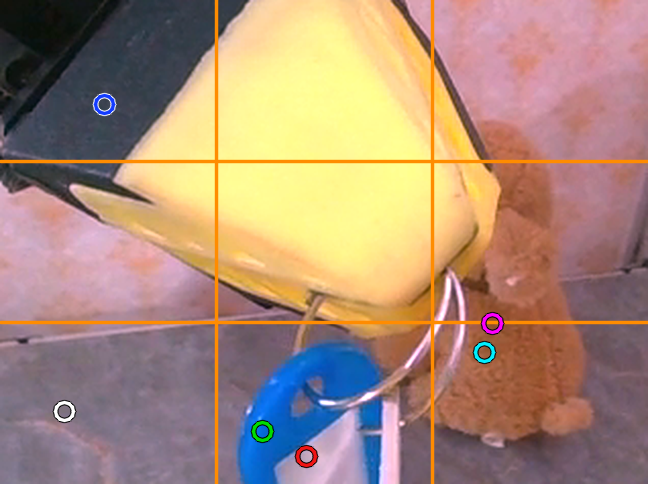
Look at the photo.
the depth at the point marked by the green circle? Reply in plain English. 10.1 cm.
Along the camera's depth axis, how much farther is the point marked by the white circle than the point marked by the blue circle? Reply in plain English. 50.6 cm behind.
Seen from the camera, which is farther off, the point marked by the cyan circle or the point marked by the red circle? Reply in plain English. I'd go with the point marked by the cyan circle.
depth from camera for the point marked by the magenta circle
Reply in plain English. 56.3 cm, roughly.
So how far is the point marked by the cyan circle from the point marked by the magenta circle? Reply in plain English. It's about 2.2 cm.
